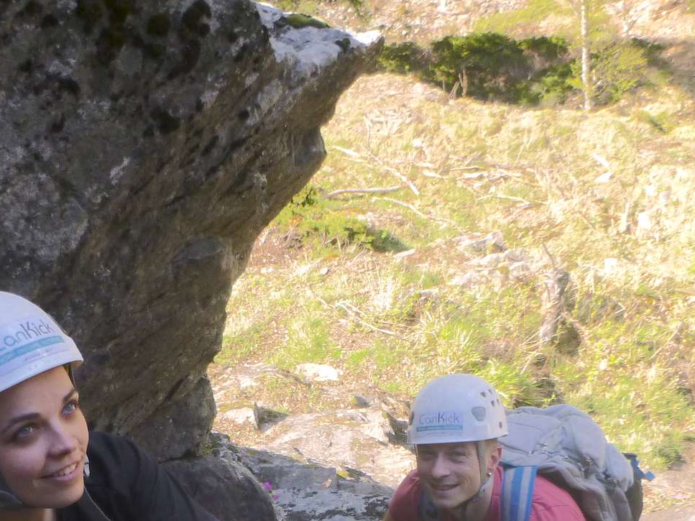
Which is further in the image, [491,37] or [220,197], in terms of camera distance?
[491,37]

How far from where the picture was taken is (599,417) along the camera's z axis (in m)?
11.6

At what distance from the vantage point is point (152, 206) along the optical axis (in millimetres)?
4003

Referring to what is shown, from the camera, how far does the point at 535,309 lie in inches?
504

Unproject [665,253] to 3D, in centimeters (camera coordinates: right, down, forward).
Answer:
(444, -10, 1462)

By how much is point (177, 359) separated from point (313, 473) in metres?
2.27

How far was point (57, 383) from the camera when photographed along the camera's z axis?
245 centimetres

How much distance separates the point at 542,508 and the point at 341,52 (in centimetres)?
214

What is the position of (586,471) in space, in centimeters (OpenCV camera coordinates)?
(91, 80, 394)

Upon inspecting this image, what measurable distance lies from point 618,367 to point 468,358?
1.95 metres

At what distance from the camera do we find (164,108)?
3.71m

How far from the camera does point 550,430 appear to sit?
4.06 meters

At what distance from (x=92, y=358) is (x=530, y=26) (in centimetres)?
2174

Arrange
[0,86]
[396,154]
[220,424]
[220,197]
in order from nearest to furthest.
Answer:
[0,86] < [220,197] < [220,424] < [396,154]

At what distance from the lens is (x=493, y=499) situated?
3.69 m

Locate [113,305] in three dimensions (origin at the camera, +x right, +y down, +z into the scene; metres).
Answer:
(-0.93, 0.18, 4.09)

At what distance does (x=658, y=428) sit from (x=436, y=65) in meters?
13.0

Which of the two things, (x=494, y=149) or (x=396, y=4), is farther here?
(x=396, y=4)

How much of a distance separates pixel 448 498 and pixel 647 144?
1573 centimetres

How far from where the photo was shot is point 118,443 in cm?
273

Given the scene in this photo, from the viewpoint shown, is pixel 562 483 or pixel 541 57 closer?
pixel 562 483

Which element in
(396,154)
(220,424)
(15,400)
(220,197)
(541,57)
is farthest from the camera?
(541,57)

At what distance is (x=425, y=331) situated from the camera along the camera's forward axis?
40.1ft
